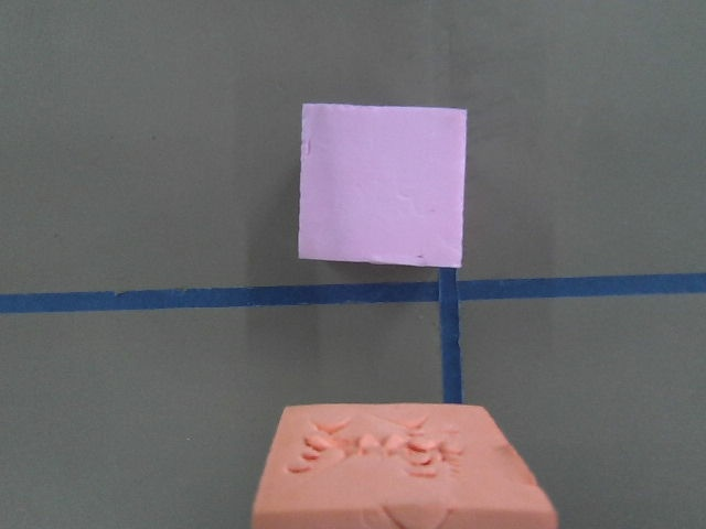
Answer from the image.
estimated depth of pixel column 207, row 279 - 26 cm
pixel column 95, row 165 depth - 26 cm
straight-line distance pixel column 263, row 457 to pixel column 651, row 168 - 24 cm
